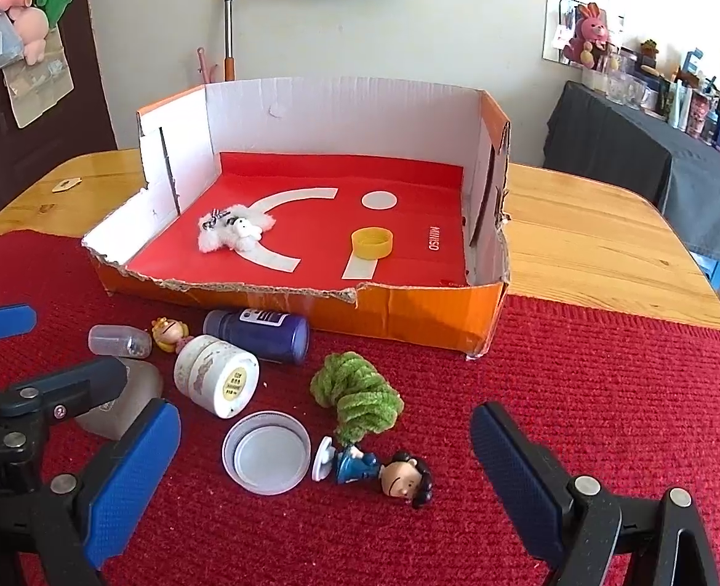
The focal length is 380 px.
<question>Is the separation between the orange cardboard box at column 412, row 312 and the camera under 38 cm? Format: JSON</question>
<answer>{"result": true}</answer>
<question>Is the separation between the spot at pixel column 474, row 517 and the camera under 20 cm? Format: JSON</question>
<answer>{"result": true}</answer>
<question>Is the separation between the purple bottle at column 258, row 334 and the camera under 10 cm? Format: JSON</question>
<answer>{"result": false}</answer>
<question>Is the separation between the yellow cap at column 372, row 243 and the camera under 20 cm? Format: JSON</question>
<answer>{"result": false}</answer>
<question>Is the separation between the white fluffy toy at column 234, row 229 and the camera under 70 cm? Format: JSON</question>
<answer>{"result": true}</answer>
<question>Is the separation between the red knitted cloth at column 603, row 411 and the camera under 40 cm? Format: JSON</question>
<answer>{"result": true}</answer>
